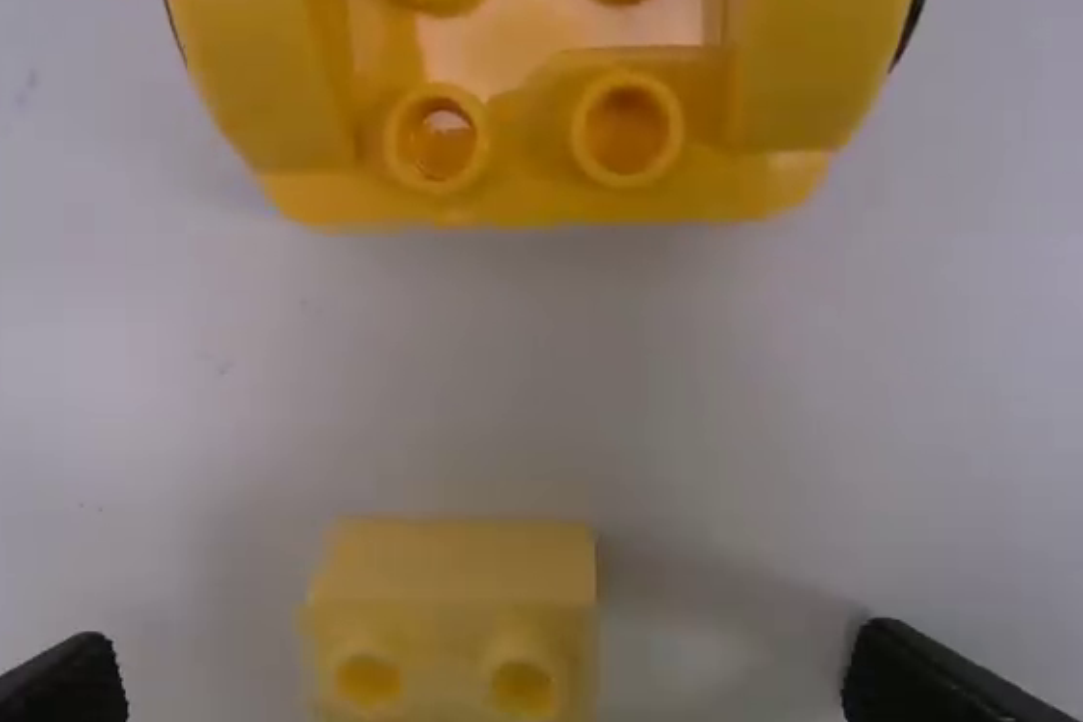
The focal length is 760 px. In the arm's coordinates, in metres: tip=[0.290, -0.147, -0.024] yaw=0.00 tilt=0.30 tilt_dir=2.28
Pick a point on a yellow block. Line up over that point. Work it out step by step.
Yellow block: pixel (450, 591)
Spot straight below the gripper: (485, 668)
Gap right in the image ≈ -0.002 m
Gap up in the image ≈ 0.015 m
Image right, in the arm's axes = (cos(yaw), sin(yaw)) = (cos(0.00), sin(0.00)) = (1.000, 0.000)
Image up, in the arm's axes = (-sin(yaw), cos(yaw)) = (0.000, 1.000)
Move = gap right × image right + gap up × image up = -0.002 × (1.000, 0.000) + 0.015 × (0.000, 1.000) = (-0.002, 0.015) m
Target = tip + move = (0.290, -0.147) + (-0.002, 0.015) = (0.288, -0.132) m
Length of the move = √((-0.002)² + 0.015²) = 0.015 m
Lined up to begin with (within 0.02 m)? 0.015 < 0.02, so yes
